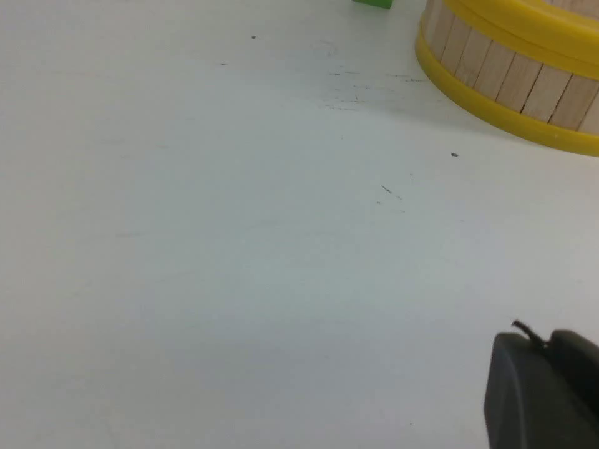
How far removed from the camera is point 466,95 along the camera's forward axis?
0.38m

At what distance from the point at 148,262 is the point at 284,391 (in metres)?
0.09

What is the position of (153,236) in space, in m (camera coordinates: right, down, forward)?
(-0.070, 0.006, 0.271)

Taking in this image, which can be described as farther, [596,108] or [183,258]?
[596,108]

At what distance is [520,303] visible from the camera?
268mm

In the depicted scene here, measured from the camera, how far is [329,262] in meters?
0.27

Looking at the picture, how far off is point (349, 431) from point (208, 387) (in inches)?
2.24

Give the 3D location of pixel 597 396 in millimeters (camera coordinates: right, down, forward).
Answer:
(48, 28, 90)

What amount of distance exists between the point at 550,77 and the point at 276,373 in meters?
0.25

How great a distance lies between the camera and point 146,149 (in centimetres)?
31.6

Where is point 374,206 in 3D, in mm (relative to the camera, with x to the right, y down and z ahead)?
(41, -10, 306)

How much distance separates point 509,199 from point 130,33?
0.28m

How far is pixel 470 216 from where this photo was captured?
1.015ft

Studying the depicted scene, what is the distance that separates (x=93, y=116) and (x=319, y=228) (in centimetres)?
15.1

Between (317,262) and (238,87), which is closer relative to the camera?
(317,262)

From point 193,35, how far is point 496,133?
0.23m

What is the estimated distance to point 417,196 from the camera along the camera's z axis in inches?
12.44

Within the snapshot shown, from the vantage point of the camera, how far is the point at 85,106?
337 millimetres

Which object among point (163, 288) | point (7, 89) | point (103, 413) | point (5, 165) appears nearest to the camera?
point (103, 413)

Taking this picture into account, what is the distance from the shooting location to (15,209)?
0.897 feet

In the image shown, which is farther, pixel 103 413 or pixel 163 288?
pixel 163 288

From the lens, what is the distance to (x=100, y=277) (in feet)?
0.82

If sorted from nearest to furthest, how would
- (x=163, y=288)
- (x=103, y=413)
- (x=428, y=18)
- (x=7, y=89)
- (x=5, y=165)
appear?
(x=103, y=413), (x=163, y=288), (x=5, y=165), (x=7, y=89), (x=428, y=18)
